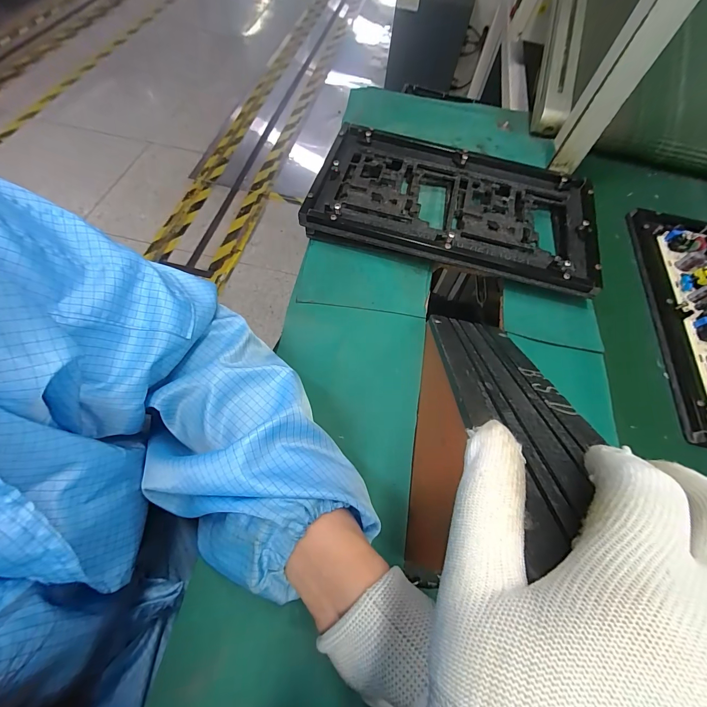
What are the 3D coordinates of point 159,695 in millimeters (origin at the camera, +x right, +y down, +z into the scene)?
(-124, 219, 212)

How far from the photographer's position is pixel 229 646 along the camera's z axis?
8.79 inches

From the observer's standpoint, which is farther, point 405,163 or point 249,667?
point 405,163

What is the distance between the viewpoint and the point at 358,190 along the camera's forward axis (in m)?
0.408

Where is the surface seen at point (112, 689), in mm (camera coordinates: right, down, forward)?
(-208, 290, 286)

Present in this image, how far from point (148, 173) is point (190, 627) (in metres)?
1.910

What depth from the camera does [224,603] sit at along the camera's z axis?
23.5cm

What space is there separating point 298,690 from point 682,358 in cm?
48.8

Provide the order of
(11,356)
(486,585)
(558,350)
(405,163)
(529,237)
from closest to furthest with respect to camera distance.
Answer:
(486,585), (11,356), (558,350), (529,237), (405,163)

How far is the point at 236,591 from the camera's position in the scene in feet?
0.774

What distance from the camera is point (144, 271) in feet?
0.733

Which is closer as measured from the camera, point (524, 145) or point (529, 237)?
point (529, 237)

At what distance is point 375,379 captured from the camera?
326mm

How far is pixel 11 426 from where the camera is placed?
15.1 centimetres

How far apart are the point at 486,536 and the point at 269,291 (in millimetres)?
1242

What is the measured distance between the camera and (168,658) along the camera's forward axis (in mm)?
223

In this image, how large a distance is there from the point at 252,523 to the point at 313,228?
30.1 cm

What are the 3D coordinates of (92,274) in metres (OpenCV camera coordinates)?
(-0.157, -0.047, 0.200)

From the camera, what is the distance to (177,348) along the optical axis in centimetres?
23.5

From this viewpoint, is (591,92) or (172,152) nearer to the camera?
(591,92)

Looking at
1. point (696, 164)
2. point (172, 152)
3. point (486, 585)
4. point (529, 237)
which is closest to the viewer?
point (486, 585)

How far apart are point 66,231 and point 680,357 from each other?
0.576 m

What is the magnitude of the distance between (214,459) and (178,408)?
63 millimetres
